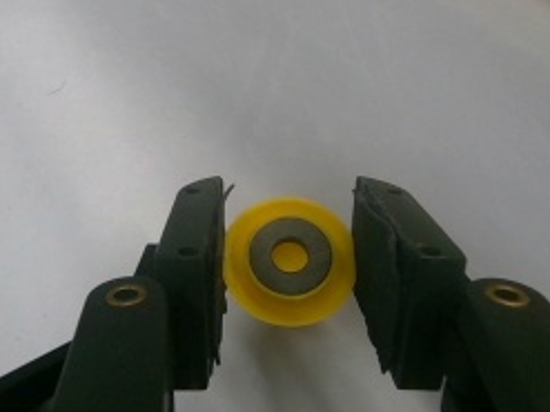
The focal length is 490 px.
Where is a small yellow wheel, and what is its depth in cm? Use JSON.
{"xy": [288, 272], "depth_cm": 8.9}
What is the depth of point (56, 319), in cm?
12.7
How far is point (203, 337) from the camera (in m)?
0.074
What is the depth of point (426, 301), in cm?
7.3
